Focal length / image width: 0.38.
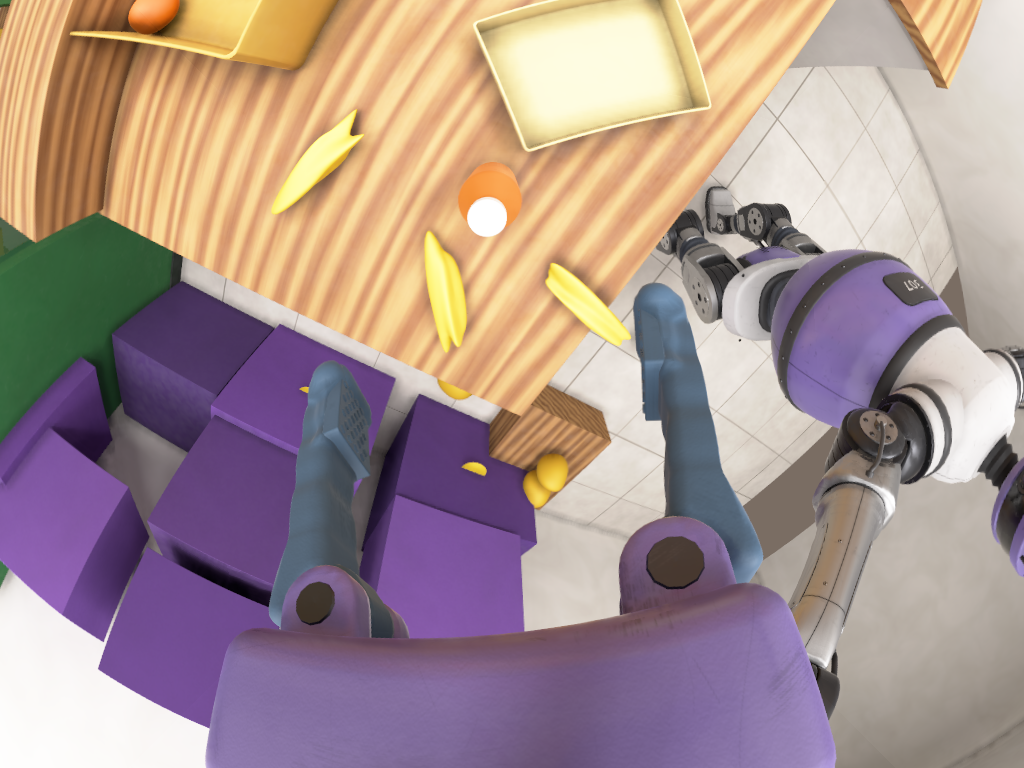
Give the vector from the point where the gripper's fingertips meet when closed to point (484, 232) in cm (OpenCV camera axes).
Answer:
(-1.7, -12.2, 18.7)

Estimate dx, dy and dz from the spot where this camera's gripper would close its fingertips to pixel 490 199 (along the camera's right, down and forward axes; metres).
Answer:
(-0.011, -0.148, 0.172)

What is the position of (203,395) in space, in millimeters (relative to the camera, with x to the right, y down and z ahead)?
(-1164, 43, 1143)

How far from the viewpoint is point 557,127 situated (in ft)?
1.543

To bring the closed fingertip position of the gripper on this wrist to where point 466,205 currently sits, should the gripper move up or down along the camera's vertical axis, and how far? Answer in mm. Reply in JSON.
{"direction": "up", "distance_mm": 170}

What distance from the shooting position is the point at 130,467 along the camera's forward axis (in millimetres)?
1080

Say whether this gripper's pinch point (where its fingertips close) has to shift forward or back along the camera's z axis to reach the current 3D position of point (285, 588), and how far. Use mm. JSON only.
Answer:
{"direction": "back", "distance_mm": 71}

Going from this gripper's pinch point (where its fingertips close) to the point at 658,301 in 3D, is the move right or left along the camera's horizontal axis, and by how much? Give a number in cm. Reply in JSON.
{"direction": "right", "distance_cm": 5.2}

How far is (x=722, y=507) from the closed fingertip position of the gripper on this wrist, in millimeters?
94

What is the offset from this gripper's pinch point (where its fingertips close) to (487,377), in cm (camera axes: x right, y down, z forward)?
(-3.9, -0.2, 59.6)

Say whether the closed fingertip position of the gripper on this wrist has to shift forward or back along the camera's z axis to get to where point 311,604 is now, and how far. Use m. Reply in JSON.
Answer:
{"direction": "back", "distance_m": 0.077}

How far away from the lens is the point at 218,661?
0.595 meters

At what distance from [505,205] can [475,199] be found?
0.098ft

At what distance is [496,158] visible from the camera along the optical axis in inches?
19.71

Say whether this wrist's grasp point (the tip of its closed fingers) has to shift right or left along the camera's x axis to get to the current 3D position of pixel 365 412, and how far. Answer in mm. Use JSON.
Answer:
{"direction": "left", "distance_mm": 47}

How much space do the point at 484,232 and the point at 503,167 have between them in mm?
193

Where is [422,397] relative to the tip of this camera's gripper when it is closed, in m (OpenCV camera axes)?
(-0.415, 0.074, 1.666)

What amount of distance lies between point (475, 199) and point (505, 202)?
0.097 feet

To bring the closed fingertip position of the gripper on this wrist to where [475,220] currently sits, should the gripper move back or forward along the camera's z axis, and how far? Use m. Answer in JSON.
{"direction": "forward", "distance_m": 0.180}

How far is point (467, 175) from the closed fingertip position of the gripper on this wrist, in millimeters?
485
